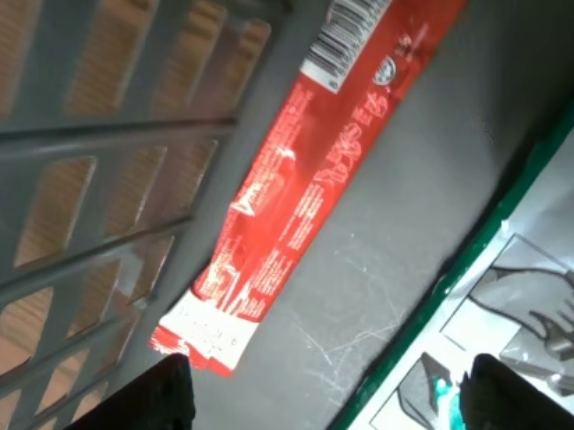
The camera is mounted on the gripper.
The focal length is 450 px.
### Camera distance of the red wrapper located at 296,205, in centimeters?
14

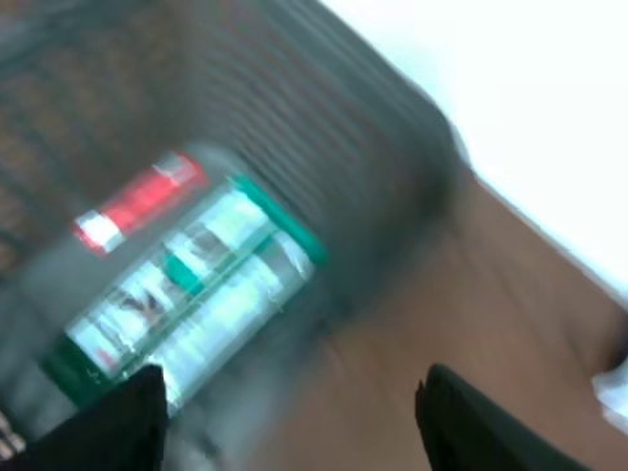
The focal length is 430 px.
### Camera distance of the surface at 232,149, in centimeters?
53

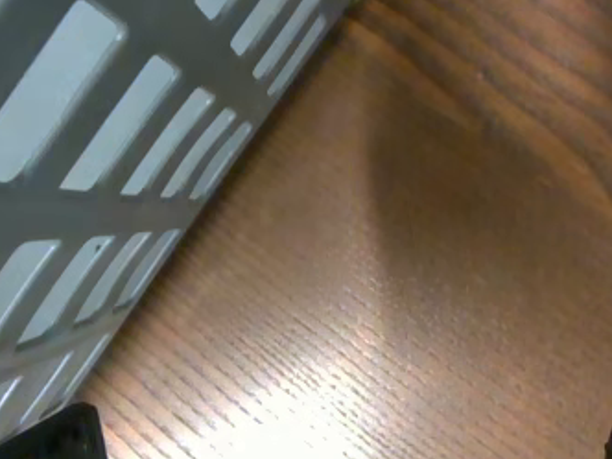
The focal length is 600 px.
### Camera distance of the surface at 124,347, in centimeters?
23

